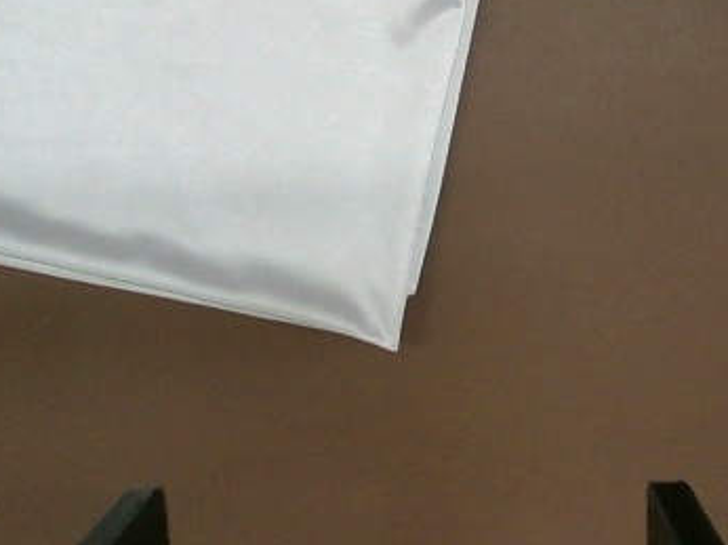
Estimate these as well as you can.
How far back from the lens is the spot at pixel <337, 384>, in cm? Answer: ~65 cm
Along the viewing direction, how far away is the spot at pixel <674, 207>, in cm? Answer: ~59 cm
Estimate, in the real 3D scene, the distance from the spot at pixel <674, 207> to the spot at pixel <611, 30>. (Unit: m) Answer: ~0.14 m
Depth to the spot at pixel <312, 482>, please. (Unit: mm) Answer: ~672 mm
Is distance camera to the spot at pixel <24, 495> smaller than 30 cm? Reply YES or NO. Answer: NO
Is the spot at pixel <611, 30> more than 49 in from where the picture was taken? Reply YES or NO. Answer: NO
